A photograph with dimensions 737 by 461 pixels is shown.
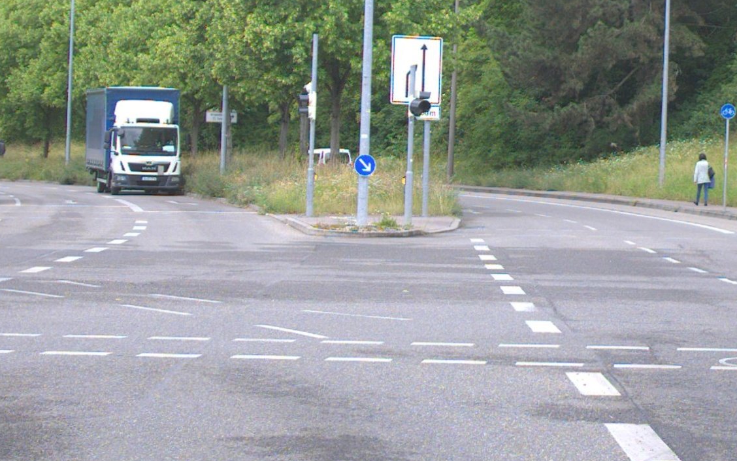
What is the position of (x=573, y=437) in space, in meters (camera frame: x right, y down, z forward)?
(1.11, 1.11, 12.11)

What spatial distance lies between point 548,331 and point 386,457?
8701mm

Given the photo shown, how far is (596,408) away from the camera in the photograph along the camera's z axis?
1339cm

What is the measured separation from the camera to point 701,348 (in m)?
18.0

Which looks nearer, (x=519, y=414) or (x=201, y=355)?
(x=519, y=414)

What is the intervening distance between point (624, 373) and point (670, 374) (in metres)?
0.36

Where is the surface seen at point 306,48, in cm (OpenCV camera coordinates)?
(-169, -496, 6141)

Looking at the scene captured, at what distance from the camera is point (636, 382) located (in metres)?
15.0

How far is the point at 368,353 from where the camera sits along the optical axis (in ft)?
55.6

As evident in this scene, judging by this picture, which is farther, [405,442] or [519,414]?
[519,414]

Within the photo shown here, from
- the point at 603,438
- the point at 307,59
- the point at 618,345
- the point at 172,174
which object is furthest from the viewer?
the point at 172,174

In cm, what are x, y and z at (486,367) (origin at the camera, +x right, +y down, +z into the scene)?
(84, 97, 1603)

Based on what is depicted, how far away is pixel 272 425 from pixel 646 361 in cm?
506

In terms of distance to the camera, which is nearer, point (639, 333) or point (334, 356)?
point (334, 356)

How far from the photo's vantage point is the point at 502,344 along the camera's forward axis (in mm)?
18276

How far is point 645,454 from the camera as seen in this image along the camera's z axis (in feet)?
37.2

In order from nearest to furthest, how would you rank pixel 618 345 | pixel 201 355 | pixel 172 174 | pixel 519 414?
pixel 519 414, pixel 201 355, pixel 618 345, pixel 172 174

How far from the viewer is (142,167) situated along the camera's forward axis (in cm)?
7726

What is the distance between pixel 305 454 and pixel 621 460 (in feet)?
5.18

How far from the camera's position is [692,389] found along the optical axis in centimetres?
1460

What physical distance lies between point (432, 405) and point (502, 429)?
1168 mm

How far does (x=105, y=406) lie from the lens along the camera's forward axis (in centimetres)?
1319

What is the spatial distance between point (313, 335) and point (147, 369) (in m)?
3.49
